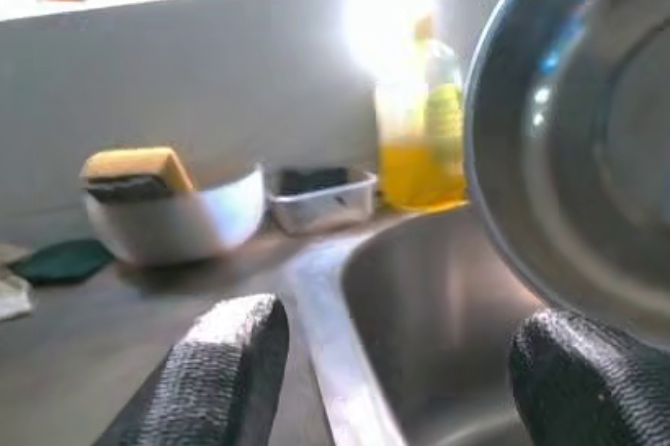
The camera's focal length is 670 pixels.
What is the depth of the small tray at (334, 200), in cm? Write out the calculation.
Physical size ≈ 8.8 cm
Opposite edges: (268, 200), (375, 200)
Size in the image = 375 - 268 = 107 px
Distance from the camera = focal length * physical size / size in the image = 670 * 8.8 / 107 = 55.1 cm
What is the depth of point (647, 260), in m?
0.242
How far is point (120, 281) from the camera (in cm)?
49.7
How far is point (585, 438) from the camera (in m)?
0.077
